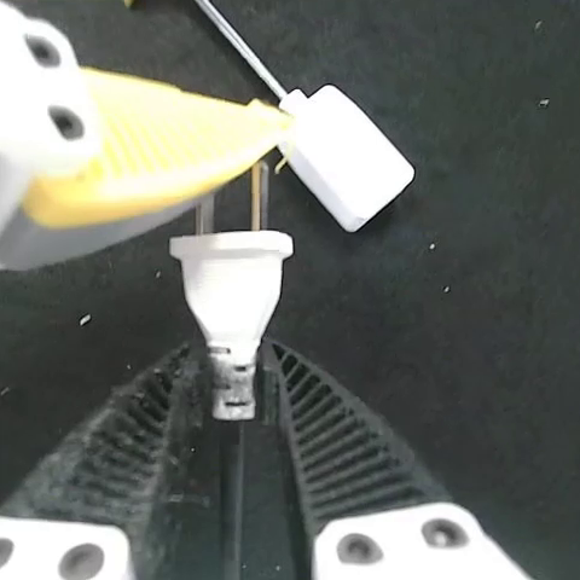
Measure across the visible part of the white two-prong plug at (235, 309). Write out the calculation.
Actual size ≈ 4.3 cm
Opposite edges: (230, 233), (244, 419)
Apparent size = √((244 − 230)² + (419 − 233)²) = 187 px
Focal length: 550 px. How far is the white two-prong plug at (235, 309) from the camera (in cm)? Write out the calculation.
Depth = focal length × actual size ÷ apparent size = 550 × 4.3 ÷ 187 = 12.6 cm
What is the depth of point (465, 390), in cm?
22.0
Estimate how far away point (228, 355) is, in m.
0.122
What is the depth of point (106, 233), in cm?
9.0
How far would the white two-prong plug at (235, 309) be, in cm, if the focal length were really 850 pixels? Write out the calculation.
Depth = focal length × actual size ÷ apparent size = 850 × 4.3 ÷ 187 = 19.5 cm
